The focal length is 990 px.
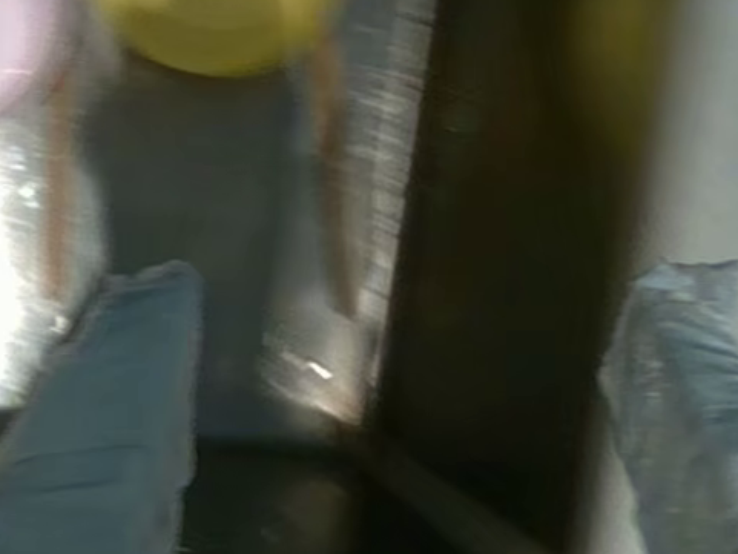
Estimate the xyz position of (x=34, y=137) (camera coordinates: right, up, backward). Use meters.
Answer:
(-0.162, 0.067, -0.478)

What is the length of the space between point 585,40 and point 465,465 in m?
0.180

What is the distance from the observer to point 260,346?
0.507 meters

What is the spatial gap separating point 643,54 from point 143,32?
0.239 meters

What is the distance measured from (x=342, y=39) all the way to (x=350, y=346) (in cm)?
15.9

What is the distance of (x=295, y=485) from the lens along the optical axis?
0.455 metres

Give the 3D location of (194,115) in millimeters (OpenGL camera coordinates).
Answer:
(-88, 80, -501)

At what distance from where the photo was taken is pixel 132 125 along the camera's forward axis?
1.615 ft

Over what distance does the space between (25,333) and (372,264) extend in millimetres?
180

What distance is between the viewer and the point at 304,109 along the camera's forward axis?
1.697 ft

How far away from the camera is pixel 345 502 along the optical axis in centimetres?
44.4

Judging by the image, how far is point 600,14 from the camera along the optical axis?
384mm

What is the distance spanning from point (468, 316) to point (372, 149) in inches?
4.86

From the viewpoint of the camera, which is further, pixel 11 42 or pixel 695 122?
pixel 11 42

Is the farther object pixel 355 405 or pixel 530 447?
pixel 355 405

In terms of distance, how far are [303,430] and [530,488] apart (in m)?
0.162

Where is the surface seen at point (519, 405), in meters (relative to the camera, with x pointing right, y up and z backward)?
(0.060, -0.052, -0.397)

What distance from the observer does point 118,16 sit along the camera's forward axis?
0.478 m

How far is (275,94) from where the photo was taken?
0.513m

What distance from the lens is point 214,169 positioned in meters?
0.503
